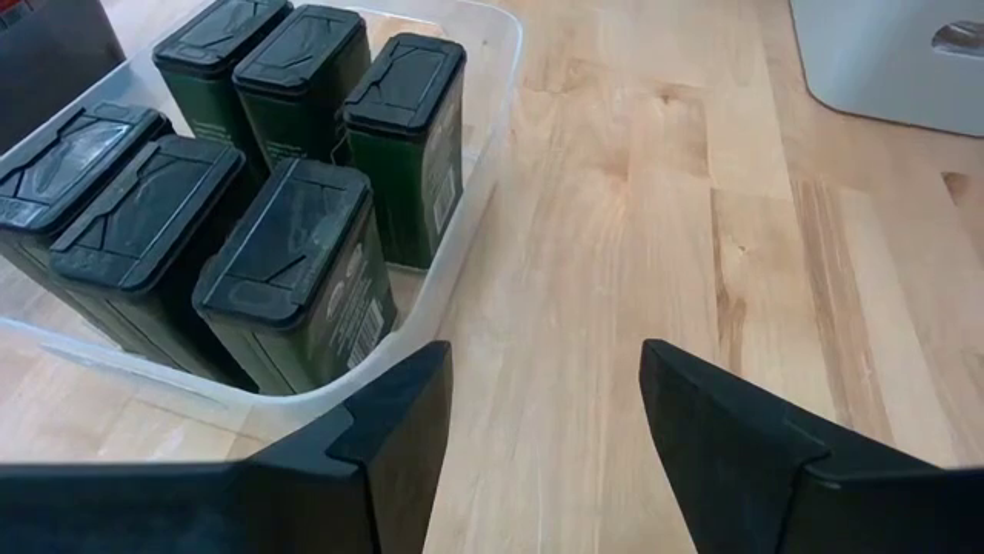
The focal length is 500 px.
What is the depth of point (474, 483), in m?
0.183
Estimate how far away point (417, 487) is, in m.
0.082
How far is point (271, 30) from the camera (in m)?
0.201
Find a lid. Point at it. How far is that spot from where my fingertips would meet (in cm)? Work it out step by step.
Where the fingertips would meet: at (542, 369), depth ≈ 11.0 cm
Lid: at (114, 253), depth ≈ 13.1 cm
Forward = object depth − fingertip depth = 13.1 − 11.0 = 2.1 cm
Right of the fingertips ≈ -11.1 cm
Down from the fingertips ≈ -2.7 cm
Total distance = √(forward² + right² + down²) = √(2.1² + (-11.1)² + (-2.7)²) = 11.6 cm
